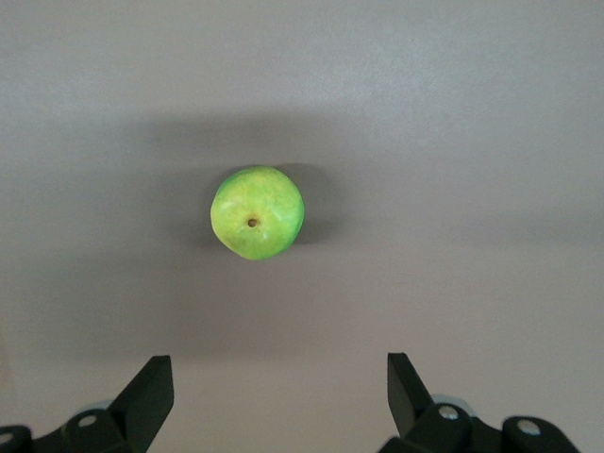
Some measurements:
Relative to the camera, the point at (280, 279) sits at a depth of 39 centimeters.
Relative to the camera, the point at (346, 120) sits at a depth of 34 centimeters.
The camera depth at the point at (529, 197) is 35 centimeters.
In this photo, of the point at (196, 429) and the point at (0, 265), the one closer to the camera is the point at (0, 265).
